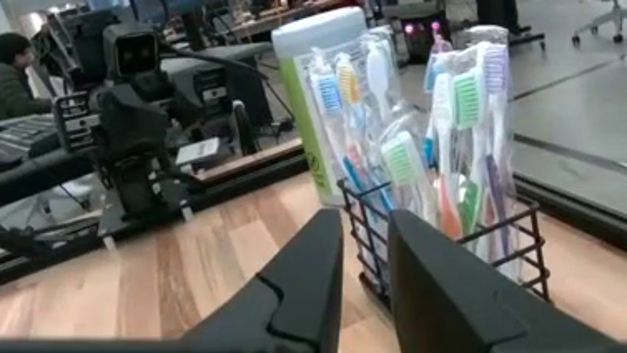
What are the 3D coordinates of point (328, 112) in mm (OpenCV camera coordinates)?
(11, -46, 382)

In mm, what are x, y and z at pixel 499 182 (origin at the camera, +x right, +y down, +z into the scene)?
(112, 3, 325)

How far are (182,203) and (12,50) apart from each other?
3.171m

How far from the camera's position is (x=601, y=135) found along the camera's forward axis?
2.643 m

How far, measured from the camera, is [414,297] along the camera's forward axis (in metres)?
0.083

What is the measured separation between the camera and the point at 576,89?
11.046ft

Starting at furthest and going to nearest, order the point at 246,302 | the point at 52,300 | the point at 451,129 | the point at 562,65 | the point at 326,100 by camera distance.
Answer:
the point at 562,65
the point at 52,300
the point at 326,100
the point at 451,129
the point at 246,302

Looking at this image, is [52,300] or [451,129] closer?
[451,129]

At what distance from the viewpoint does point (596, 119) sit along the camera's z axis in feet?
9.339

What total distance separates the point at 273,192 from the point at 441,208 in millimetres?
440

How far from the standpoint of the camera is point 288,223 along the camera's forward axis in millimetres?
636

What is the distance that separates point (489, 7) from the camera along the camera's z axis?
431.8cm

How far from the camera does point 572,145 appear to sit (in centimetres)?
263.2

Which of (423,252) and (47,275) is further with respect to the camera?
(47,275)

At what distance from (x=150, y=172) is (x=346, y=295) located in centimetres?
38.8

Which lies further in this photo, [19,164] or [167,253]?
[19,164]

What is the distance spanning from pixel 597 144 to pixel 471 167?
2.592 meters

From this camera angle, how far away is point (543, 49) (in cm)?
445.4

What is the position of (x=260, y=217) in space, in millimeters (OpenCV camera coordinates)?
(-66, 49, 675)

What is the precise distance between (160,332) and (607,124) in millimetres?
2817

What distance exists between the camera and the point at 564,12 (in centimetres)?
510.6

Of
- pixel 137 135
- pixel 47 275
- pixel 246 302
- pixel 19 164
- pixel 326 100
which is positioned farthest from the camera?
pixel 19 164

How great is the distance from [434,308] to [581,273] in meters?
0.386
